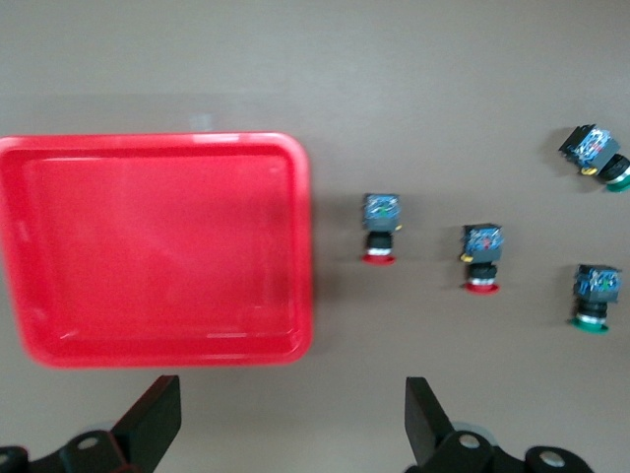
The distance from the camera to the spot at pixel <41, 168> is 0.410 meters.
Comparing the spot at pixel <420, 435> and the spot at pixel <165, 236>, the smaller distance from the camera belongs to the spot at pixel <420, 435>.
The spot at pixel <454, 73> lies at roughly 0.400 meters from the camera.
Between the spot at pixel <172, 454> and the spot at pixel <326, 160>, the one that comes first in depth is the spot at pixel <326, 160>.
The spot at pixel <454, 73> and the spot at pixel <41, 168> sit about 0.454 meters from each other.
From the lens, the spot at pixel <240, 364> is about 0.445 meters away.
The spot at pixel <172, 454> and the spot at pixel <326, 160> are 0.433 meters apart.
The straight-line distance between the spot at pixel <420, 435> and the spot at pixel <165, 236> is 0.375 meters.
